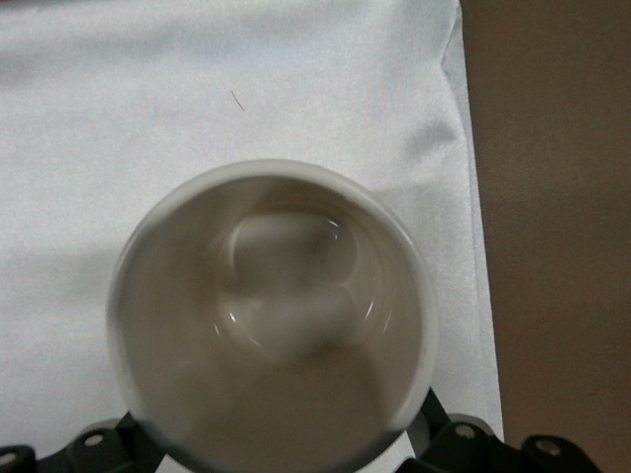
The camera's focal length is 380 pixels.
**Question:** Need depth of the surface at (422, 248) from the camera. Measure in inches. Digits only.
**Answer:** 7.1

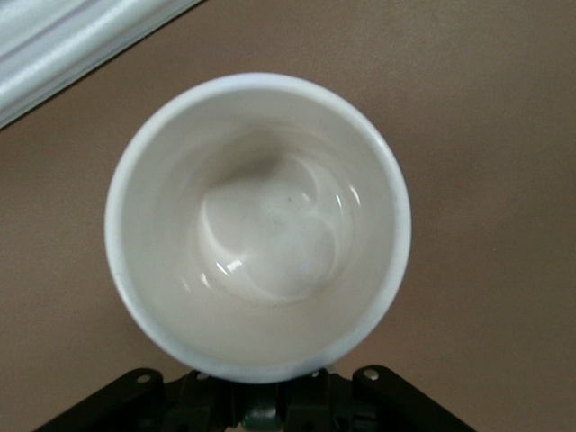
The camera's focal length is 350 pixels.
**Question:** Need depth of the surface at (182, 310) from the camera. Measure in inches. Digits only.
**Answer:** 4.9

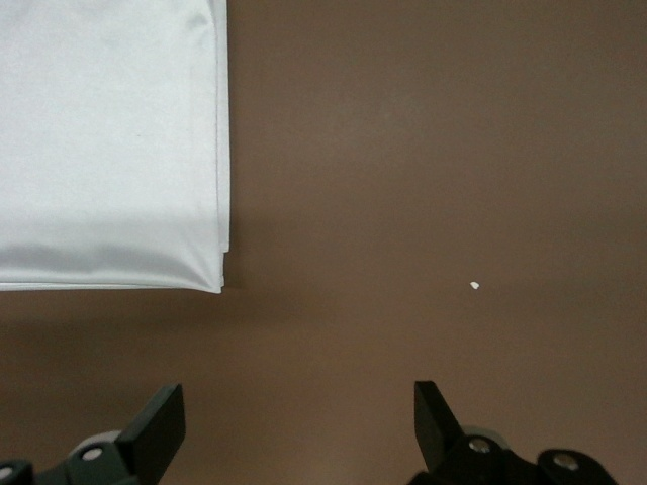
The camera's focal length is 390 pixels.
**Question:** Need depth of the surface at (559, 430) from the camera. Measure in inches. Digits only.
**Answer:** 19.6

